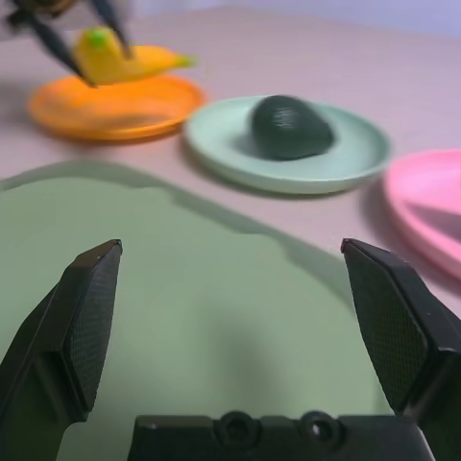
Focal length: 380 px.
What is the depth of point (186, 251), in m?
0.250
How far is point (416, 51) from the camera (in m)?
0.673
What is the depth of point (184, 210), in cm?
28.5
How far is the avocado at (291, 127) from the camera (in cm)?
33.6
